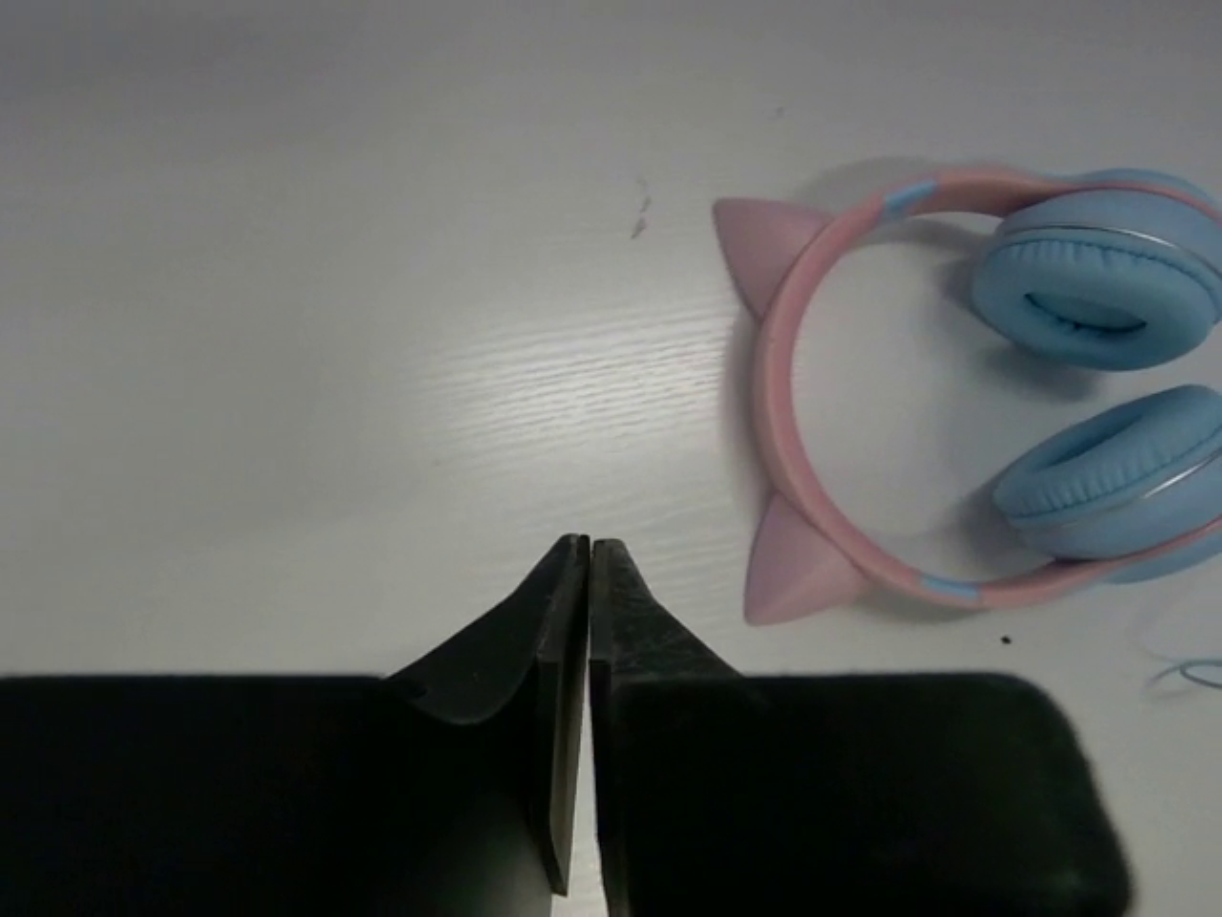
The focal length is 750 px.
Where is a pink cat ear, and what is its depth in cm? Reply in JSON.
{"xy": [799, 574], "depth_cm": 28.8}
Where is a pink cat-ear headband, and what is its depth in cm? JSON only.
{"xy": [1100, 266], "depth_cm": 25.8}
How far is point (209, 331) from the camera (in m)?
0.26
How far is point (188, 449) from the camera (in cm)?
25.9
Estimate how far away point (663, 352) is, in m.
0.29
